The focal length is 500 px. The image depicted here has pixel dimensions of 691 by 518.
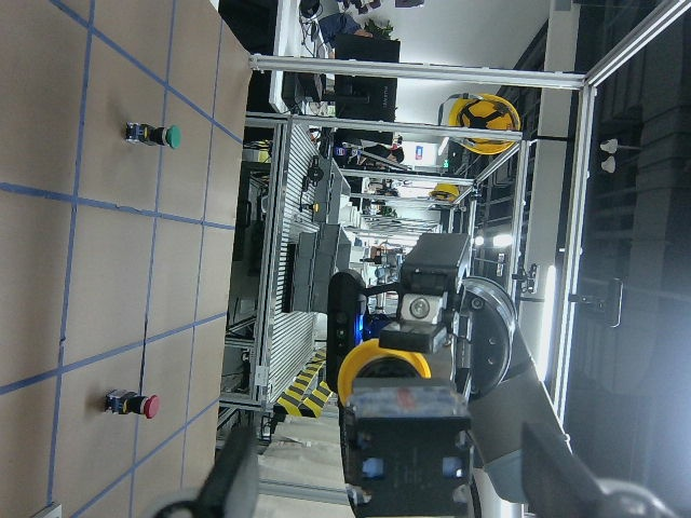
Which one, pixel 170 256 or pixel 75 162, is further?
pixel 170 256

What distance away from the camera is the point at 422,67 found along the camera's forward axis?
50.36 inches

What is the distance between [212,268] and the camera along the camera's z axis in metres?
1.252

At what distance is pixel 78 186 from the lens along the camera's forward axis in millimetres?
702

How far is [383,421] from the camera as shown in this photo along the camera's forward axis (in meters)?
0.178

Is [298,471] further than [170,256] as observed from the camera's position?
Yes

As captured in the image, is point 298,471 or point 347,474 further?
point 298,471

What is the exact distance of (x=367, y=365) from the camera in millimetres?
240

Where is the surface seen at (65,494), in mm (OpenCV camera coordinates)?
(-425, 353, 740)

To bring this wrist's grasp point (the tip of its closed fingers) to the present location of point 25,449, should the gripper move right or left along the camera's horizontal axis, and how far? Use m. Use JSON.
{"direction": "left", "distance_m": 0.435}

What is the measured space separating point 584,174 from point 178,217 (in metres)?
0.979

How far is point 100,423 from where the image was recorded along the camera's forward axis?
81.8cm

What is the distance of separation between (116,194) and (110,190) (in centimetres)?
1.9

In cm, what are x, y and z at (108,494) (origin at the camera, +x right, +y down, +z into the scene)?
(-41.8, 41.0, 86.0)

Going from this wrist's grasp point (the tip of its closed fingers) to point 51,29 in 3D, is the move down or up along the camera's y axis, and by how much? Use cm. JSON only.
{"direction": "up", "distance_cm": 34.4}

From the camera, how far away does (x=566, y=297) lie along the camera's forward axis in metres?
1.289

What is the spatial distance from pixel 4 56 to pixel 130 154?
11.15 inches

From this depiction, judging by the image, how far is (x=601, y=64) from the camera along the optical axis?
1166 millimetres

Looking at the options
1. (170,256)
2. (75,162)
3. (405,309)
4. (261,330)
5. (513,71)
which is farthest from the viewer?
(261,330)

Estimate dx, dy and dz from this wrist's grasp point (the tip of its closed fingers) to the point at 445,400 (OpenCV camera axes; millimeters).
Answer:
(24, -4, 29)

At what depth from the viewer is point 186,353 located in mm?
1143

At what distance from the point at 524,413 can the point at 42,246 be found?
23.86 inches

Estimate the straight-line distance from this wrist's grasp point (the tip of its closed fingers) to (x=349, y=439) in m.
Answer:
0.024

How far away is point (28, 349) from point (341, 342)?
501 mm

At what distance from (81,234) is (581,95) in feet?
3.837

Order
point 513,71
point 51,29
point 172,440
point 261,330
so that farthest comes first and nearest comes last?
point 261,330, point 513,71, point 172,440, point 51,29

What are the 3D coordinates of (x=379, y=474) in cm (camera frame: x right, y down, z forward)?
(1.1, 7.8, 18.1)
